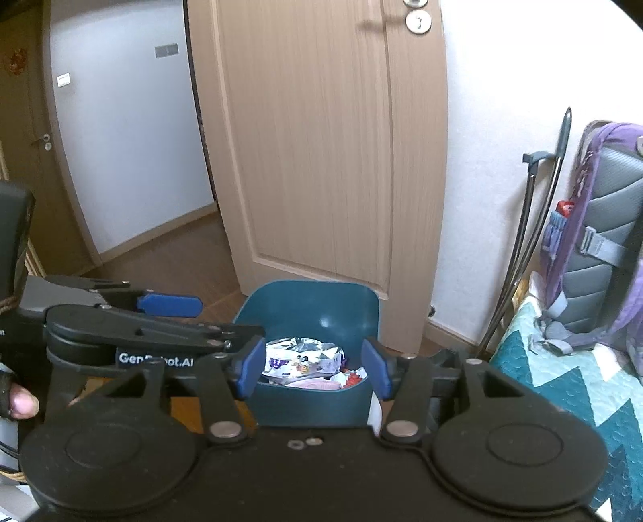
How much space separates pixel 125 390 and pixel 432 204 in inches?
26.47

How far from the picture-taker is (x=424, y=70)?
18.86 inches

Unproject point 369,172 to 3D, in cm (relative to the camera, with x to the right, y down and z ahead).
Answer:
(12.0, -23.4, 68.2)

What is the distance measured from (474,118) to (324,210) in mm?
464

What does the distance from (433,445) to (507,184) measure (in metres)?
0.693

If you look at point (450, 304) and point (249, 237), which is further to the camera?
point (249, 237)

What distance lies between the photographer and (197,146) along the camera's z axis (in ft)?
6.113

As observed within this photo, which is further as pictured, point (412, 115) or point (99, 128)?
point (99, 128)

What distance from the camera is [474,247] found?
2.307ft

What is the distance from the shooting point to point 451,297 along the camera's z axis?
828mm

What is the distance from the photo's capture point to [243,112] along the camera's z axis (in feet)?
2.532

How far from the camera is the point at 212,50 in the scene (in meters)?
0.683

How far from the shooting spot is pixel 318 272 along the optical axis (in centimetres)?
95.6

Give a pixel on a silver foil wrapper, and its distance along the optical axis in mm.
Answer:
(304,355), 529 mm

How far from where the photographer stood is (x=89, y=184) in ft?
4.657

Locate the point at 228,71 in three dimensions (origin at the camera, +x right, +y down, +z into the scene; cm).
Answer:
(-26.9, -59.1, 71.4)

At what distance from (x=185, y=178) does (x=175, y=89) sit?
65.7cm

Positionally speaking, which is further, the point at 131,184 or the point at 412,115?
the point at 131,184
